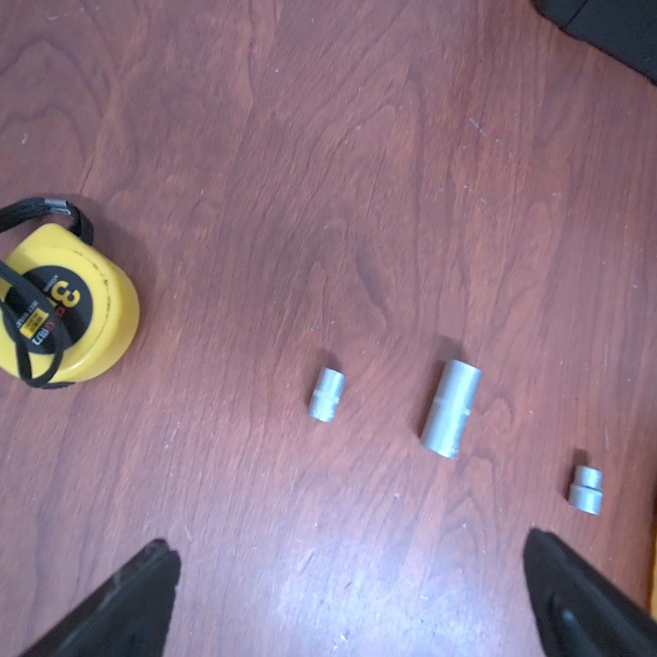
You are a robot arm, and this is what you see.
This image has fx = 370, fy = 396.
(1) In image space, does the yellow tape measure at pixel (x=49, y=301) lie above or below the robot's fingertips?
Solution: Above
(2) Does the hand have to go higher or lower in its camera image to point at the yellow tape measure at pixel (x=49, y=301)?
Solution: Up
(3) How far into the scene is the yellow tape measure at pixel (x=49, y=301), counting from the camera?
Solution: 5.7 inches
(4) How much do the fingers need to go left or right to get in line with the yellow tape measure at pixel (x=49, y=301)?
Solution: 4.8 inches left
